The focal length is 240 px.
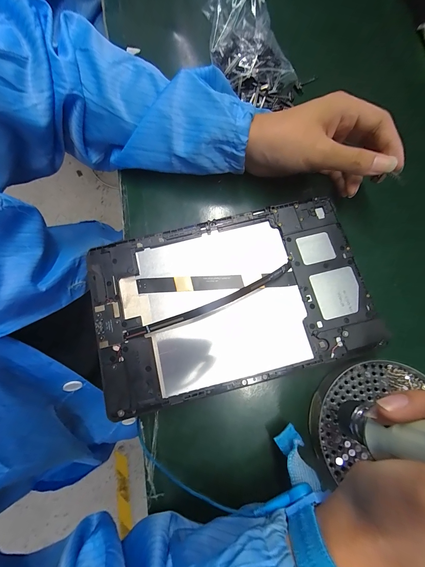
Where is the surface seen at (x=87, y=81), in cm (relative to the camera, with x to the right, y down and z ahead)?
(-12.3, -19.8, 23.7)

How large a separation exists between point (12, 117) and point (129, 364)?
24.1 cm

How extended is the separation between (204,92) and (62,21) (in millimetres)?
158

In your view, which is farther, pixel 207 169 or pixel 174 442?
pixel 207 169

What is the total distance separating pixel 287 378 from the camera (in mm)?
222

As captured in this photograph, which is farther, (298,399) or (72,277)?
(72,277)

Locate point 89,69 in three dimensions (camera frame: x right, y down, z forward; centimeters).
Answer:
(-12.0, -20.8, 23.4)

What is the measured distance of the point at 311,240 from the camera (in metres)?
0.229

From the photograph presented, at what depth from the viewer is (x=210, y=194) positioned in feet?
0.958

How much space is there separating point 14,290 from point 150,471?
20.1 centimetres

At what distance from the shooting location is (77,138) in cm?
27.1

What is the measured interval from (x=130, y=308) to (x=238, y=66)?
1.016 feet

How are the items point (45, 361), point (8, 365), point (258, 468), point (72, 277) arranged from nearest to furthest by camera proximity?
point (258, 468) → point (8, 365) → point (45, 361) → point (72, 277)

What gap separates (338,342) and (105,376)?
199mm

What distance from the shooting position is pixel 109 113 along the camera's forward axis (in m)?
0.246

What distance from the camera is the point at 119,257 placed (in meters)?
0.225

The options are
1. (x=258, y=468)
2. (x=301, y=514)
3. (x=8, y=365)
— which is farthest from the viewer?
(x=8, y=365)

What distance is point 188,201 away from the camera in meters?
0.285

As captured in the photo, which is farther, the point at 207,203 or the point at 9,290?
the point at 207,203

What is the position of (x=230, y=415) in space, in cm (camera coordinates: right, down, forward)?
(1.7, 12.2, 22.3)

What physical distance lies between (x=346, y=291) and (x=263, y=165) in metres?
0.142

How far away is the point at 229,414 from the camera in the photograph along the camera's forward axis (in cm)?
22.4

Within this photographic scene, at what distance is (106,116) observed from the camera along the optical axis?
248 millimetres
